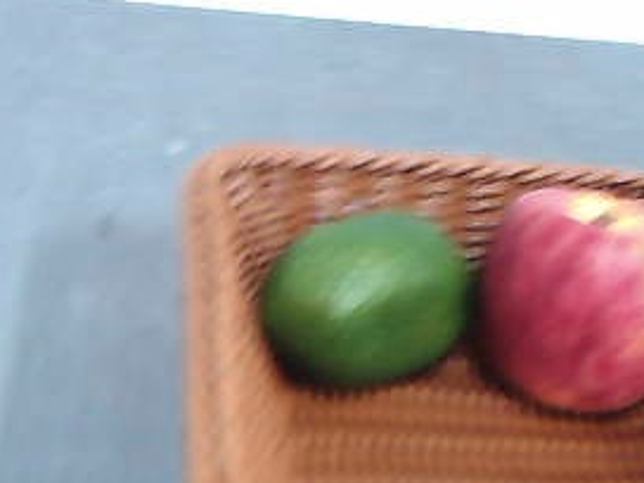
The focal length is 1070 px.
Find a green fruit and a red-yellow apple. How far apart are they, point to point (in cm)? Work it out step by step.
Green fruit: at (368, 294), depth: about 33.9 cm
Red-yellow apple: at (590, 271), depth: about 33.4 cm
Offset in the image plane: about 6.9 cm
Depth offset = 33.9 - 33.4 = 0.5 cm
Straight-line distance = sqrt(offset in the image plane^2 + depth offset^2) = sqrt(6.9^2 + 0.5^2) = 6.9 cm
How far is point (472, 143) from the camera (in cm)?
57.8
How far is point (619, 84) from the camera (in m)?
0.676
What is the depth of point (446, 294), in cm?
35.4
